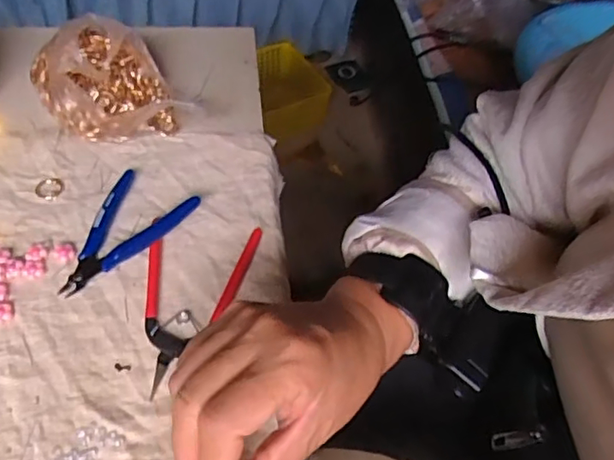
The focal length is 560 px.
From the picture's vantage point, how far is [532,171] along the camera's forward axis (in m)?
0.369

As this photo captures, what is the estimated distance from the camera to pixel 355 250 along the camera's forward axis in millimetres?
381

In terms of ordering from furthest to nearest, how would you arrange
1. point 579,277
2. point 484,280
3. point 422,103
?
point 422,103 > point 484,280 > point 579,277

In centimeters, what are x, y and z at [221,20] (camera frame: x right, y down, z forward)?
(-18.4, -45.3, 121.3)

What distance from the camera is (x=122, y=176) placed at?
0.476 m

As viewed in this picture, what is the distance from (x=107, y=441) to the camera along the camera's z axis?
14.00 inches

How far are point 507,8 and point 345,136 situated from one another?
43.2cm

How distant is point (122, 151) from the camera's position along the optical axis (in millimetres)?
506

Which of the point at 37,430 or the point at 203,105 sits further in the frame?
the point at 203,105

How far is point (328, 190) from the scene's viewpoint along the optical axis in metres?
1.193

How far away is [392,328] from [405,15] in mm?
875

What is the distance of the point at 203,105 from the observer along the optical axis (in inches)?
21.73

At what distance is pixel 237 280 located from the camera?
0.432 m

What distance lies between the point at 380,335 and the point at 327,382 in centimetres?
5.8

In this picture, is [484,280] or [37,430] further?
[37,430]

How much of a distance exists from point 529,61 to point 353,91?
20.00 inches

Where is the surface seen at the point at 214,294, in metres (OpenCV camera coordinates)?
(-0.070, 0.049, 0.425)

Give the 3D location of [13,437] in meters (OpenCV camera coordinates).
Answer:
(-0.185, 0.131, 0.354)

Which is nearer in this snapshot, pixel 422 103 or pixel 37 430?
pixel 37 430

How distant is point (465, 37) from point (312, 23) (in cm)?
39.8

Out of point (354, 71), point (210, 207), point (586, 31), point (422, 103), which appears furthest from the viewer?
point (354, 71)

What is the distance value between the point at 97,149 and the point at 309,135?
74.8 cm

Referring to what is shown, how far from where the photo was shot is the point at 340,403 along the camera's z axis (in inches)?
11.07
